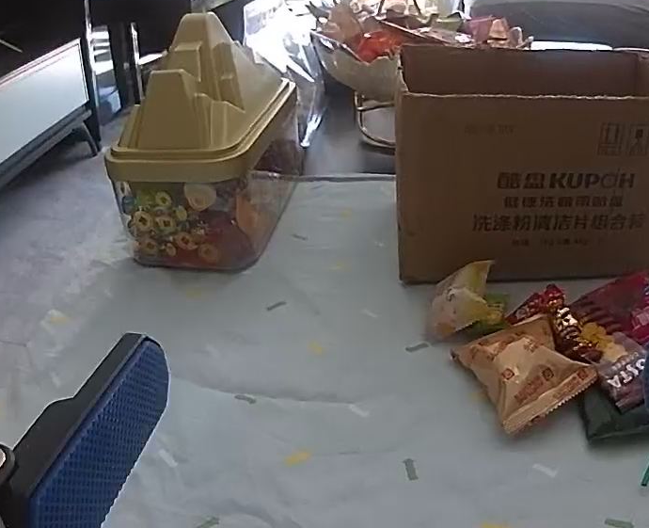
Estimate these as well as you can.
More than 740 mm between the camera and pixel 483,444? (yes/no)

no

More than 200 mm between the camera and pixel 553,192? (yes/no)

yes

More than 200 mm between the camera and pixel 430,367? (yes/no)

yes

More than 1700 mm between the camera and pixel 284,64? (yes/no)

no

